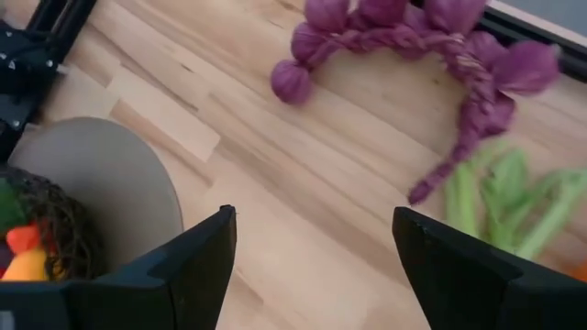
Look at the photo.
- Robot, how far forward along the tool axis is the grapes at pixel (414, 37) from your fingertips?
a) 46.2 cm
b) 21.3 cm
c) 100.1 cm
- b)
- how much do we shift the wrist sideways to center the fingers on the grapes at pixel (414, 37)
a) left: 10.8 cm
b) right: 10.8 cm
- b)
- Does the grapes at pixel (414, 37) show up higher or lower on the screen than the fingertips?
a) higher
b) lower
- a)
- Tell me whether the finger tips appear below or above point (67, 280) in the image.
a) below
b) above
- b)
